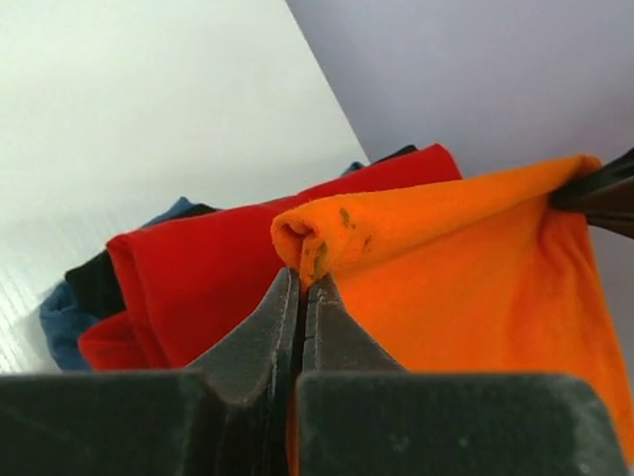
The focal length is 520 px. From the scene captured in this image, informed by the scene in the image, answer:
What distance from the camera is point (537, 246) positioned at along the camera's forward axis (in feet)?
0.880

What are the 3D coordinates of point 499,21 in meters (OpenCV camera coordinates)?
(0.129, -0.153, 0.352)

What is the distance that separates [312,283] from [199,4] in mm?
287

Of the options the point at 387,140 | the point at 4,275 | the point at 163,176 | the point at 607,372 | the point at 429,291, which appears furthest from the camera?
the point at 387,140

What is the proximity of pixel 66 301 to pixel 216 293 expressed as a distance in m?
0.078

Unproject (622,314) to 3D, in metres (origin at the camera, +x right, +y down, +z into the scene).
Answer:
(0.224, 0.056, 0.370)

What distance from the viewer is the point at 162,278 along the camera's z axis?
0.186 metres

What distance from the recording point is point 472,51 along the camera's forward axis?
1.216 feet

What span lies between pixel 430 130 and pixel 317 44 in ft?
0.424

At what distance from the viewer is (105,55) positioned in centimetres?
28.9

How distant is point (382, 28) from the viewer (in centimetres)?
40.9

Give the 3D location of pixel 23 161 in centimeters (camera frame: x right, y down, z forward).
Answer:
(-13.8, -3.6, 24.3)

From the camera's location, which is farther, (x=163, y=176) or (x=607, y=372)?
(x=163, y=176)

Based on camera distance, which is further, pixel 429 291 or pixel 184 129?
pixel 184 129

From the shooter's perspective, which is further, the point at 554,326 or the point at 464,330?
the point at 554,326

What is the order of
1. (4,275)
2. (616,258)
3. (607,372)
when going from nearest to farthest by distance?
(4,275) → (607,372) → (616,258)

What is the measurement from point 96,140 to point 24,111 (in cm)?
3.5

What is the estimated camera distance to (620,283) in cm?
36.3

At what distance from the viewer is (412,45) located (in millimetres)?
398

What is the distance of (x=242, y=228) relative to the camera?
0.710 ft

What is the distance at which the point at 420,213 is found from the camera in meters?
0.178

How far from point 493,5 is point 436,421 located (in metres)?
0.381

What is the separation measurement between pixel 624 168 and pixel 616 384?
0.362ft
